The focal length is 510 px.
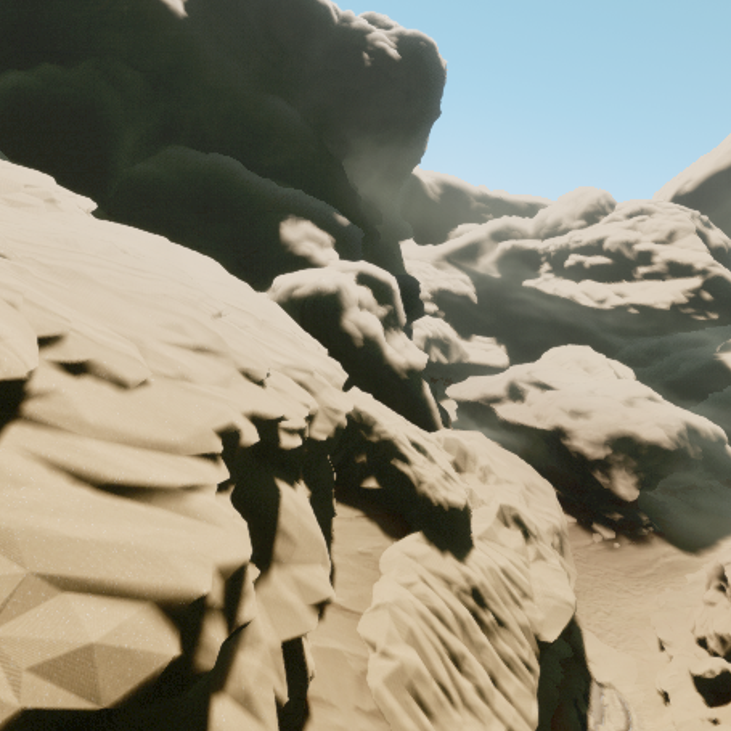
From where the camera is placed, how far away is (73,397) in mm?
6711

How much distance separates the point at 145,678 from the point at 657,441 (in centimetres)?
3465

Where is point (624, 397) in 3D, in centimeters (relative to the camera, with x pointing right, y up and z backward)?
(1746, -235, -3693)

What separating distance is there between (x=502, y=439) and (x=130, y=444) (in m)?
33.3

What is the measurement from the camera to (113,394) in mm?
7222

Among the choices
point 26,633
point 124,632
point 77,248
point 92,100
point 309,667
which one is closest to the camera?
point 26,633

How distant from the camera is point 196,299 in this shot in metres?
11.2

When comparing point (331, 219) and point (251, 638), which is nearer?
point (251, 638)

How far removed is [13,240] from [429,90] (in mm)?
48418

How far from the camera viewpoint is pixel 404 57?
50.5m

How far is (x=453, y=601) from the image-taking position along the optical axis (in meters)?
13.9

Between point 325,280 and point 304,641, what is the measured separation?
52.2ft

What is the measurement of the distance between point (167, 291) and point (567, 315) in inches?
2187

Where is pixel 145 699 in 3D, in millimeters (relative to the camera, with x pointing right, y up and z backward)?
(-2278, -3458, -4921)

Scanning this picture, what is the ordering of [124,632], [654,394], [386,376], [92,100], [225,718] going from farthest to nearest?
[654,394]
[92,100]
[386,376]
[225,718]
[124,632]

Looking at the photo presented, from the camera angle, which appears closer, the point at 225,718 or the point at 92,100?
the point at 225,718

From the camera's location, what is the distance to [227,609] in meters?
6.13

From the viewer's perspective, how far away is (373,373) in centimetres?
2499

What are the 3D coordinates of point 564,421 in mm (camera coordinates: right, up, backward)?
(12252, -3633, -33263)

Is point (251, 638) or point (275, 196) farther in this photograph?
point (275, 196)

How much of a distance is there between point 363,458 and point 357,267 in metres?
13.9

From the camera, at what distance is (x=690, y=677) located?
61.6 ft

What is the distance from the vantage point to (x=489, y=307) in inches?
2755
